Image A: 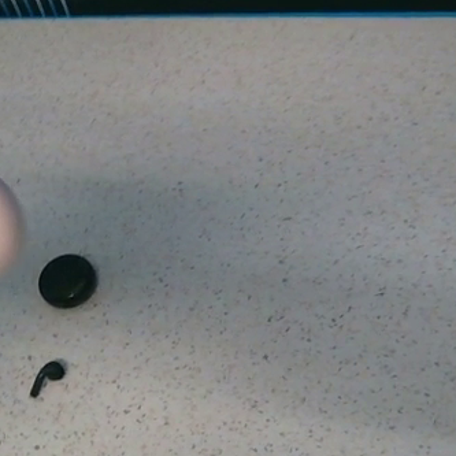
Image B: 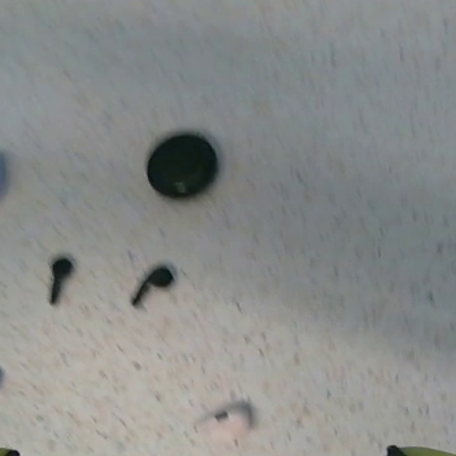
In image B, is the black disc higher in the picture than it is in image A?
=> yes
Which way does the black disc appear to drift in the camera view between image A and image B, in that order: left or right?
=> right
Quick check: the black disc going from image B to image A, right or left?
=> left
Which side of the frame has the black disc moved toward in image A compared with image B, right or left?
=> left
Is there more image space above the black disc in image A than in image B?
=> yes
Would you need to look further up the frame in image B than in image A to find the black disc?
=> yes
